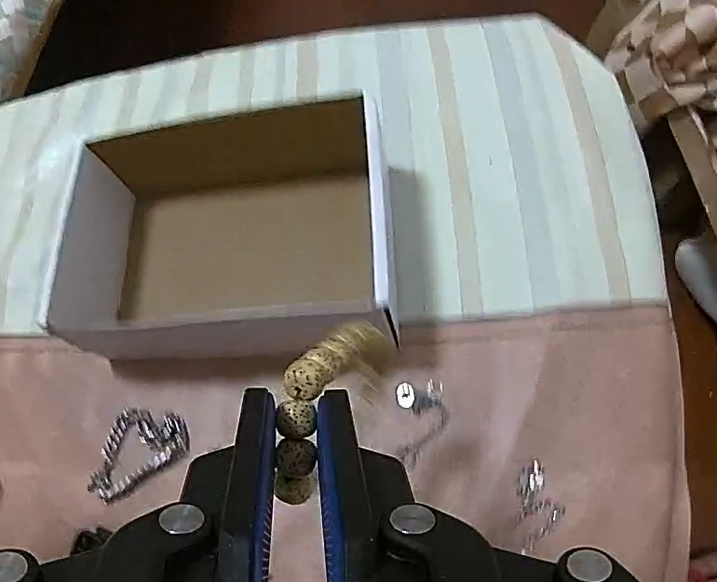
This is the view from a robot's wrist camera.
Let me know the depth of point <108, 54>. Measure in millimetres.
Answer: 1065
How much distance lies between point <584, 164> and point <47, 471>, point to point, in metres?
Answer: 0.377
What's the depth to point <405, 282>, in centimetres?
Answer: 31.8
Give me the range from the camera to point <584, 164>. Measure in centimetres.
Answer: 32.1
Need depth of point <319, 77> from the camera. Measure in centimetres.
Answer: 38.1
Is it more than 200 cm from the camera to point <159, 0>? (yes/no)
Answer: No
